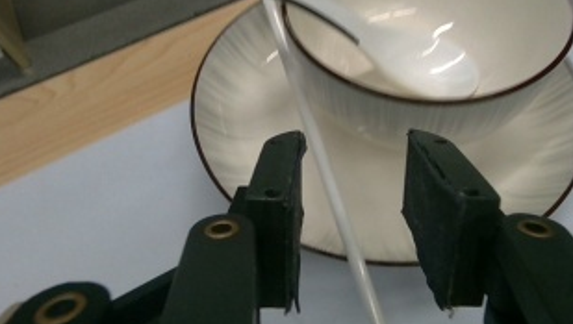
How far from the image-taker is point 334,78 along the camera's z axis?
0.434 ft

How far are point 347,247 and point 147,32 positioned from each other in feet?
4.20

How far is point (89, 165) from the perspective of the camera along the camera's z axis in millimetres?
217

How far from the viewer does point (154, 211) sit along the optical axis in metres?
0.20

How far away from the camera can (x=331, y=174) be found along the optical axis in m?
0.18

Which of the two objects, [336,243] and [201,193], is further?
[201,193]

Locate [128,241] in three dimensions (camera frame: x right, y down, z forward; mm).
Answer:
(-71, 36, 191)

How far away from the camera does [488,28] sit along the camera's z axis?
17.8cm

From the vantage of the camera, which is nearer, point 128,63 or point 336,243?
point 336,243

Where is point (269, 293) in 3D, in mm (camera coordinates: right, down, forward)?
(-3, 26, 83)

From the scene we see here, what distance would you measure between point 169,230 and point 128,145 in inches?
2.31

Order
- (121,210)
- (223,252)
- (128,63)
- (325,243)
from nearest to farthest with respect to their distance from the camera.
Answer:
(223,252), (325,243), (121,210), (128,63)

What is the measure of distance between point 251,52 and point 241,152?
0.204 ft

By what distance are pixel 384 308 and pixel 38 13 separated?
5.236ft

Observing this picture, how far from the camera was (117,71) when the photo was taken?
0.28 m

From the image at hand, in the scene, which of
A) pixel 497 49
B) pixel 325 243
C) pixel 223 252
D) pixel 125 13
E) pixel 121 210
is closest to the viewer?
pixel 223 252

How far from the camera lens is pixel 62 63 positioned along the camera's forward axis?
48.35 inches

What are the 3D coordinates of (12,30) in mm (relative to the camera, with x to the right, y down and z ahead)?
(-829, -400, 1249)

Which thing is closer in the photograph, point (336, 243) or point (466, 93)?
point (336, 243)

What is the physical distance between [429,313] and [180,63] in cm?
22.0

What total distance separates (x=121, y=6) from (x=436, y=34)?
1.39 metres

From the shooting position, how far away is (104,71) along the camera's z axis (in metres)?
0.29

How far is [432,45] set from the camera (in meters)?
0.19
